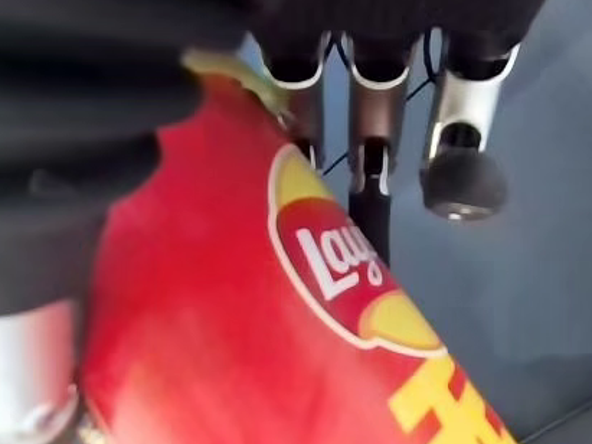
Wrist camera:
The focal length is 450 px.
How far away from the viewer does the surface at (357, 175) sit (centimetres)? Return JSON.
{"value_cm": 15.5}
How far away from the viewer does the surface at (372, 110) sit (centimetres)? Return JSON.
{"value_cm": 14.0}
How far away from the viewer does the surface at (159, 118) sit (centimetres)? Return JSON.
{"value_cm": 5.3}
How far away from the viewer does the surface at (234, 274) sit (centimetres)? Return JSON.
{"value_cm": 8.1}
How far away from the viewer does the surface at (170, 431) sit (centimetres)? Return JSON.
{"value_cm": 7.4}
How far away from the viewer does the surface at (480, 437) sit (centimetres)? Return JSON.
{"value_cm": 8.3}
